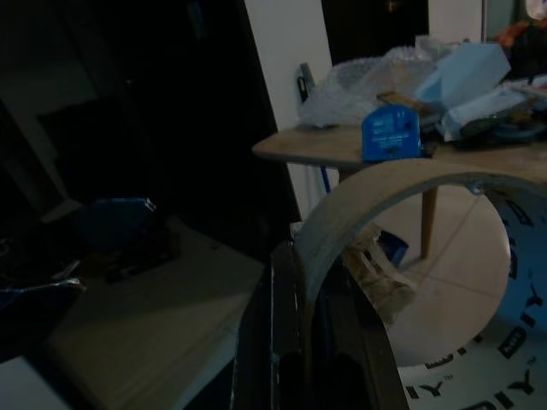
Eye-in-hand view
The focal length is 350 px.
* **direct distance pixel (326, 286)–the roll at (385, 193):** 2.5 cm
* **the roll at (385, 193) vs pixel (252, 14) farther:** pixel (252, 14)
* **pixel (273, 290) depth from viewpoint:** 7.7 cm
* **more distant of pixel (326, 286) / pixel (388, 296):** pixel (388, 296)
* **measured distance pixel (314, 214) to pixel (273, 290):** 3.0 cm
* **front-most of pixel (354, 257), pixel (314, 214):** pixel (314, 214)
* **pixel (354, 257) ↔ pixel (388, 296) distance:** 1.9 cm
